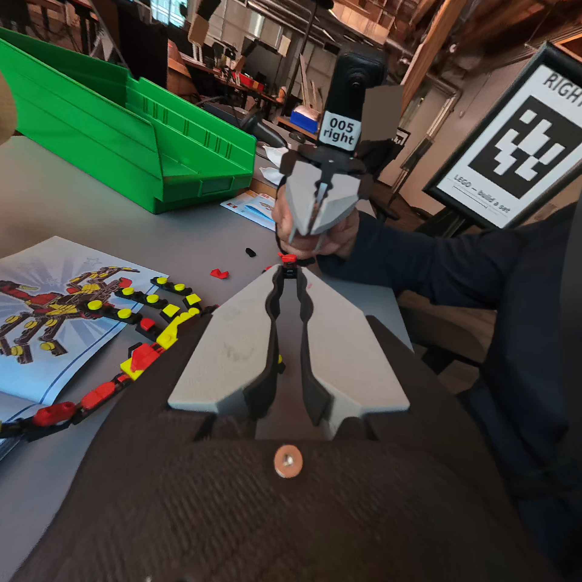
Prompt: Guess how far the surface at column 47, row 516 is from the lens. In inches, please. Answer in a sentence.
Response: The surface at column 47, row 516 appears at a camera distance of 4.1 inches.

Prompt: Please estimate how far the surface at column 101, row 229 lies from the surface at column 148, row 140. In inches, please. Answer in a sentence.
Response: A straight line from the surface at column 101, row 229 to the surface at column 148, row 140 would be 4.1 inches long.

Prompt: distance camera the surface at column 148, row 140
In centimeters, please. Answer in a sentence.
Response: Along the camera's viewing axis, the surface at column 148, row 140 is 25.0 centimeters out.

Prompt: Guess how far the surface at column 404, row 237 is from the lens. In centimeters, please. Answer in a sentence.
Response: In camera coordinates, the surface at column 404, row 237 has a depth of 36.9 centimeters.

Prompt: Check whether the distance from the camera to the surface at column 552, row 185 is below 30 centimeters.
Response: no

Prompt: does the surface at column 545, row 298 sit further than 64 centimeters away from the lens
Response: no

